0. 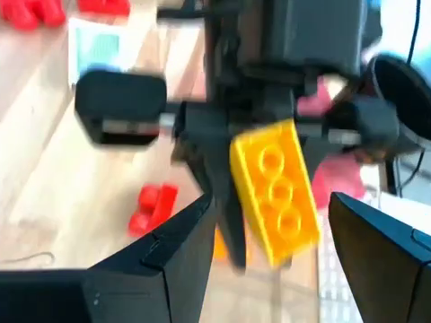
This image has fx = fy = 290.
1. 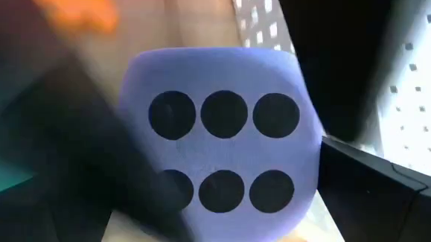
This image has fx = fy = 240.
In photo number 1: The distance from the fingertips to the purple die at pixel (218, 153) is 0.7 inches.
